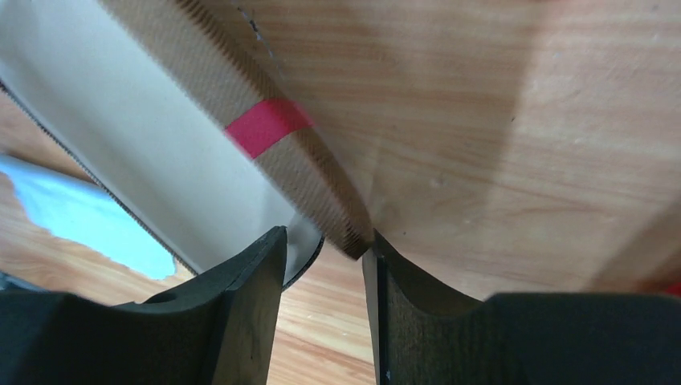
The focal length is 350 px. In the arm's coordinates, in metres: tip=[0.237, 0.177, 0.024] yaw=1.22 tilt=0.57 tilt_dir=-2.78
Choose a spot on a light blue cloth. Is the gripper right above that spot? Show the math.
Light blue cloth: at (69, 206)
Spot straight below the gripper: (332, 225)
Error right in the image ~ -0.194 m
Error up in the image ~ -0.028 m (measured in the arm's xy plane; from this camera angle, the point appears above the landing spot)
Image right, in the arm's axes = (cos(yaw), sin(yaw)) = (cos(1.22), sin(1.22)) = (0.344, 0.939)
Image up, in the arm's axes = (-sin(yaw), cos(yaw)) = (-0.939, 0.344)
Move = error right * image right + error up * image up = -0.194 * (0.344, 0.939) + (-0.028) * (-0.939, 0.344) = (-0.040, -0.192) m
Target = tip + move = (0.237, 0.177) + (-0.040, -0.192) = (0.197, -0.015) m
Length of the move = sqrt((-0.040)**2 + (-0.192)**2) = 0.196 m
Lined up (within 0.02 m)? 0.196 >= 0.02, so no
